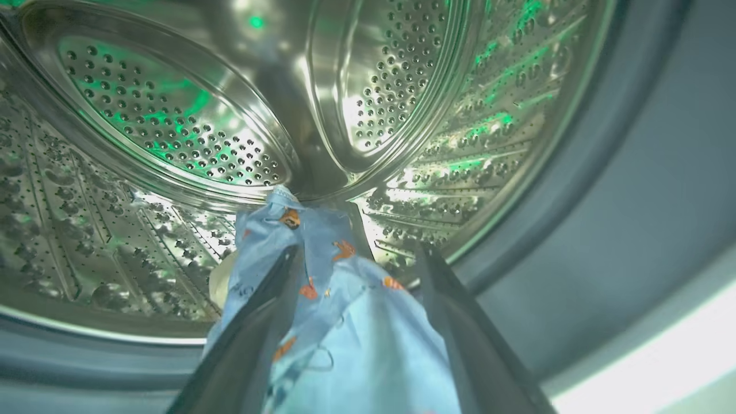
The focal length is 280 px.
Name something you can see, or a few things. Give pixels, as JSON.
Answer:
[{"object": "blue cloth", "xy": [345, 321]}, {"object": "steel drum", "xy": [172, 114]}]

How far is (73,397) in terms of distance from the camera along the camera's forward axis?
119mm
